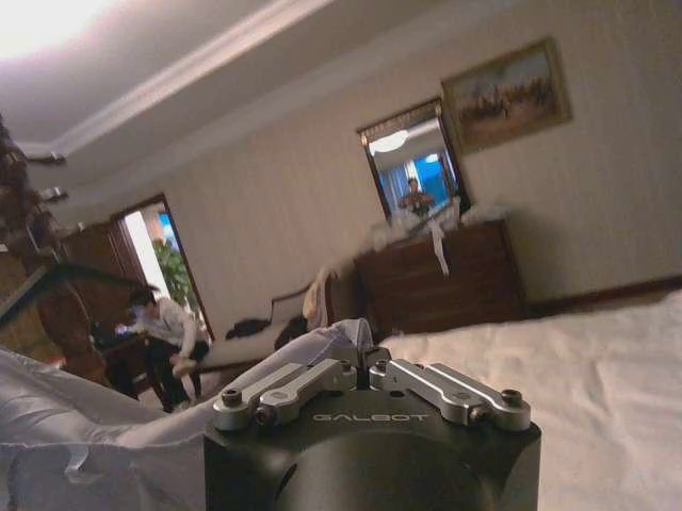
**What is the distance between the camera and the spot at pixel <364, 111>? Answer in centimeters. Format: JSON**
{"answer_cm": 365.1}

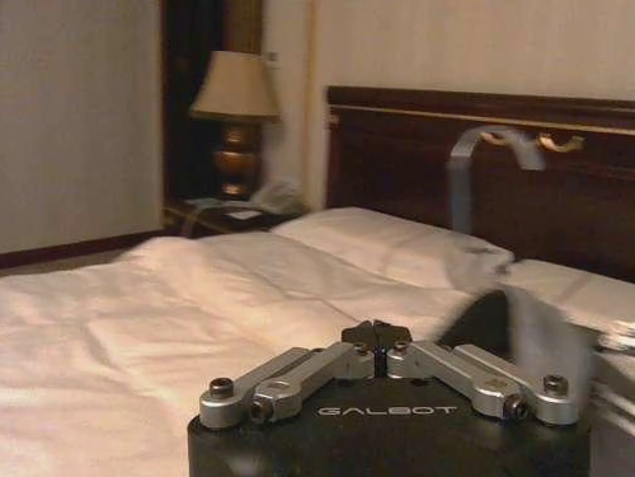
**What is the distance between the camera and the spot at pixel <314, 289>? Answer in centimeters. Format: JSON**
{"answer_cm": 136.2}

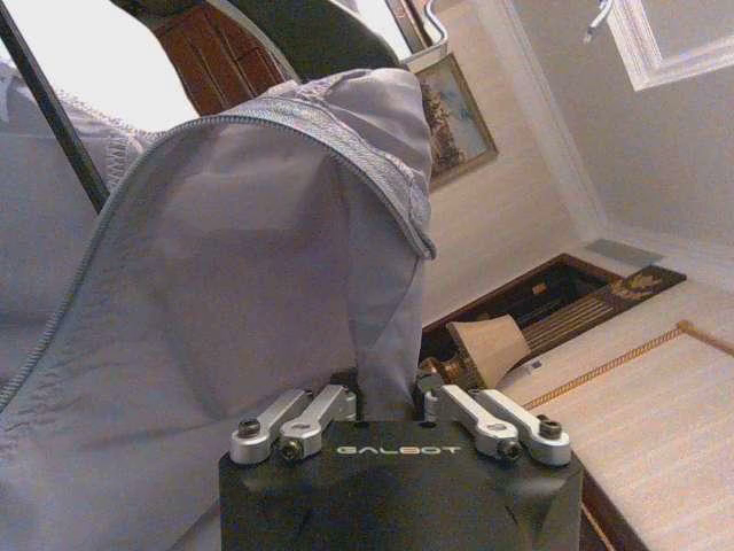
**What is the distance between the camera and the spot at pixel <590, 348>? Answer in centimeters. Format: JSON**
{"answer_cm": 236.1}

